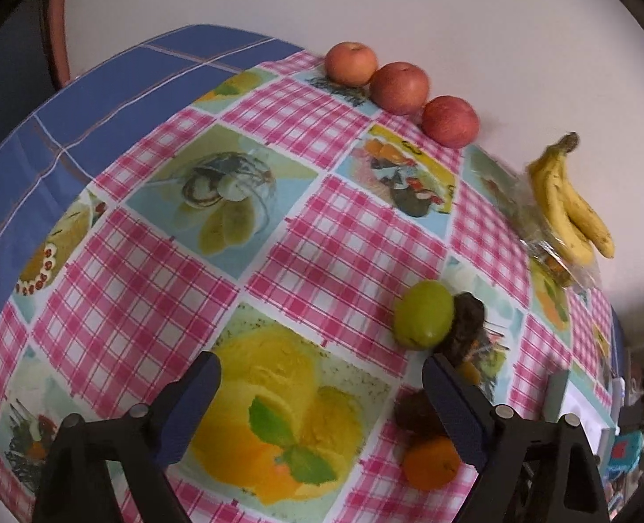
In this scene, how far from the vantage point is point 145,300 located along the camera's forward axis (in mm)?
142

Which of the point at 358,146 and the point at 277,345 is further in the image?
the point at 358,146

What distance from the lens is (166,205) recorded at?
17.3cm

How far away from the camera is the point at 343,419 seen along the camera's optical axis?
0.14 metres

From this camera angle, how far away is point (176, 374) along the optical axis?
0.13 metres

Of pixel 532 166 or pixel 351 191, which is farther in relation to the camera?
pixel 532 166

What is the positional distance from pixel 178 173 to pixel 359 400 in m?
0.21

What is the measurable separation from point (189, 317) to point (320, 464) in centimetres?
11.9

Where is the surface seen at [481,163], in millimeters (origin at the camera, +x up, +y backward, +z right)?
(146, -328, 231)

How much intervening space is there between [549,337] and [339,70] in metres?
0.41

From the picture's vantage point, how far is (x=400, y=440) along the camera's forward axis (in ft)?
0.48

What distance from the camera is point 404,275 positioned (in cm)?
20.1

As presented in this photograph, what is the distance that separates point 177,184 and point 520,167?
47.5 cm

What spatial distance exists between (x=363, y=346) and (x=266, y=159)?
0.539ft

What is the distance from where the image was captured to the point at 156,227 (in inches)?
6.44

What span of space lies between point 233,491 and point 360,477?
7.9 cm

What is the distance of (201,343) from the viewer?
143 millimetres

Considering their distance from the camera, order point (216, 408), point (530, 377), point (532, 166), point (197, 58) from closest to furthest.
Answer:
point (216, 408), point (530, 377), point (532, 166), point (197, 58)

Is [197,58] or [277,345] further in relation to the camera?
[197,58]

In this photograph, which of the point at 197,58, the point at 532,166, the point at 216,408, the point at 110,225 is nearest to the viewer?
the point at 216,408

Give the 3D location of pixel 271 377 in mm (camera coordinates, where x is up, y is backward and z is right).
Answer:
(-67, -146, -30)

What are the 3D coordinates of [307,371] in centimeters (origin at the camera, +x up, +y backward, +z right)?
(-6.6, -15.3, -0.9)

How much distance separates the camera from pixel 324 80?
0.30 m
